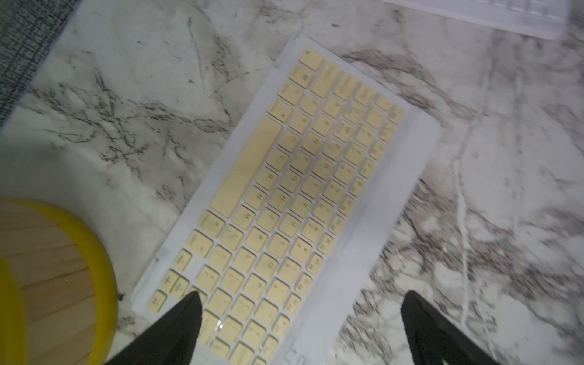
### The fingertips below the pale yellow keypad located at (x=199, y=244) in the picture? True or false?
True.

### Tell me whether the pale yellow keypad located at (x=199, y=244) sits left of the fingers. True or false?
True

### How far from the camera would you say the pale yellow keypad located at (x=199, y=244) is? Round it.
Its depth is about 16cm.

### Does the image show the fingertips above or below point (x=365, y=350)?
In the image, the fingertips are above point (x=365, y=350).

